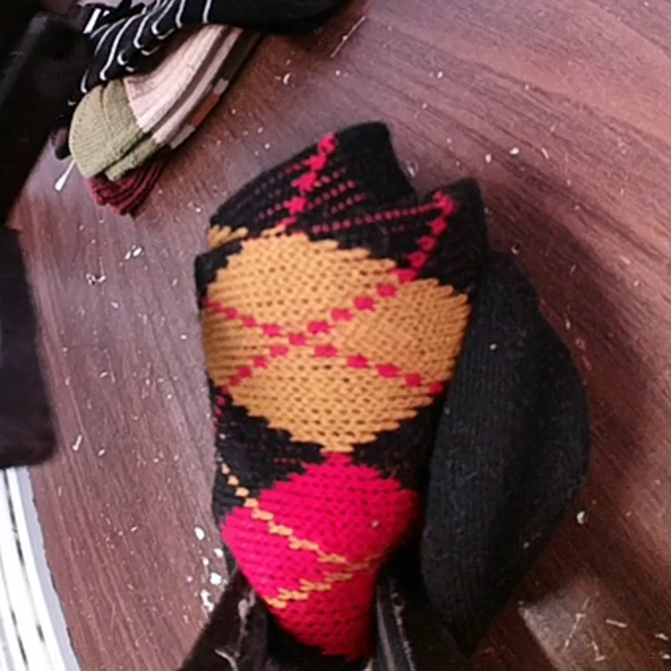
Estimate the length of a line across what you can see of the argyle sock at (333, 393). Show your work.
True span: about 3.6 cm
Endpoints: (207, 362), (433, 419)
Apparent span = sqrt((433 - 207)^2 + (419 - 362)^2) = 233 px
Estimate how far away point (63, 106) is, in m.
0.12
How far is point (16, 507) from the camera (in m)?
0.23
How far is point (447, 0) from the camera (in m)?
0.14
